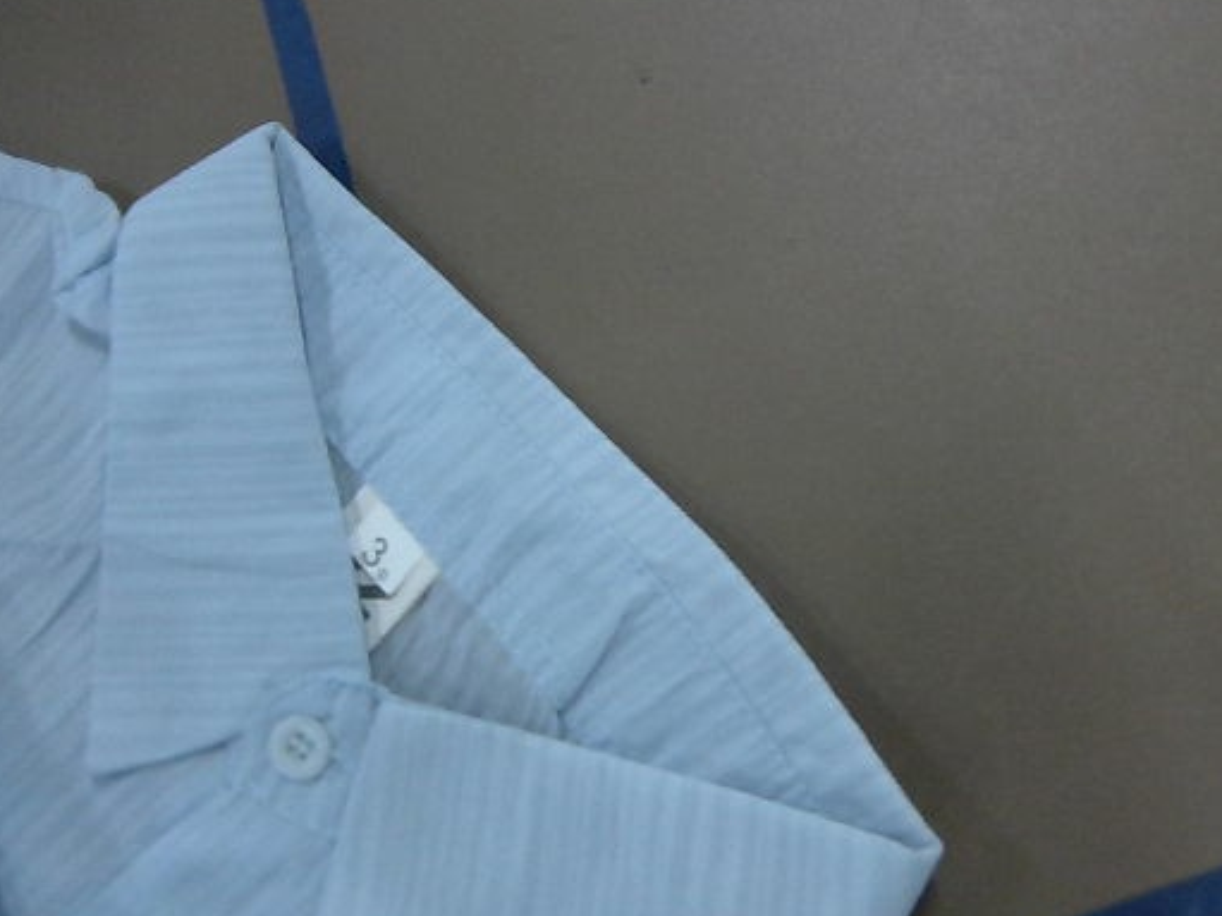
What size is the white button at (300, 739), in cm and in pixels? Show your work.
Real size: about 1.2 cm
Edges: (300, 716), (300, 780)
Apparent size = 780 - 716 = 64 px
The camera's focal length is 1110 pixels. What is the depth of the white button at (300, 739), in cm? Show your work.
Depth = focal length * real size / apparent size = 1110 * 1.2 / 64 = 20.8 cm
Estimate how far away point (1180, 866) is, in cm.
18.7
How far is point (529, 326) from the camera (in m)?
0.232
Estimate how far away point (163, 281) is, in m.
0.242
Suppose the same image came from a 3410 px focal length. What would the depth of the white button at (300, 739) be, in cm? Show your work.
Depth = focal length * real size / apparent size = 3410 * 1.2 / 64 = 63.9 cm
